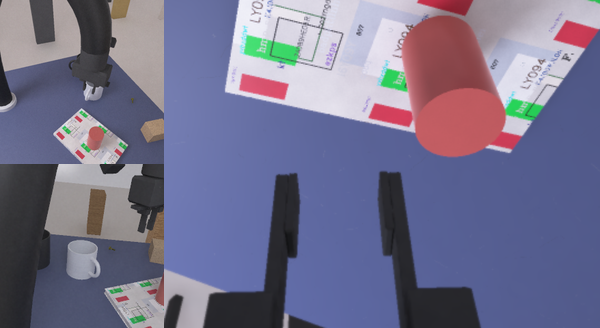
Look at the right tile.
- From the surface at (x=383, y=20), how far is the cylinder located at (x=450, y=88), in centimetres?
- Just about 7.5 cm.
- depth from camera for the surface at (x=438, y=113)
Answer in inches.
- Roughly 10.0 in.
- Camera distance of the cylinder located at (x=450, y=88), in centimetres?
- Its depth is about 24.4 cm.
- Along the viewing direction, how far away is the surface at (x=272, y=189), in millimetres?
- 410 mm from the camera.
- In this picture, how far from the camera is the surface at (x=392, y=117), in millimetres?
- Looks like 346 mm.
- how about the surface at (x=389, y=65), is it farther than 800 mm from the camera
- No.
